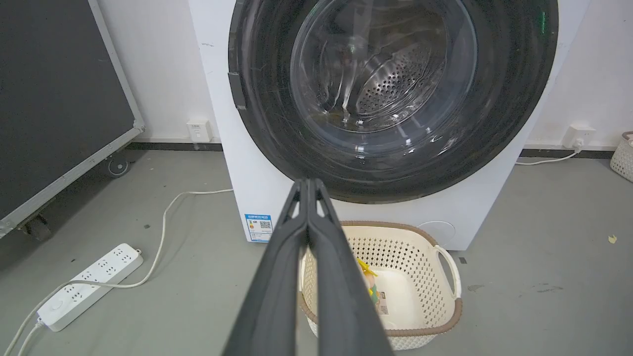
In three-dimensional space, how far apart are the spot at pixel (x=290, y=87) and the point at (x=55, y=98) (m)? Leave out the unit. 0.834
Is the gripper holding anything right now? No, the gripper doesn't appear to be holding anything.
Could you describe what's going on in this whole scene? A white front-loading washing machine with a dark round door stands against a white wall. In front of it is a cream basket with a brown rim and a small colorful item inside, while a white power strip and its cord lie on the gray floor to the left. A dark gripper reaches into the view from the bottom, and part of a large dark panel shows at the left.
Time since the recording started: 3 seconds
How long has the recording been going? The recording has been going for 3 seconds.
Which of these is closer to the viewer: the spot at pixel (x=290, y=87) or the point at (x=55, y=98)? spot at pixel (x=290, y=87)
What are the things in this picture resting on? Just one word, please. Floor
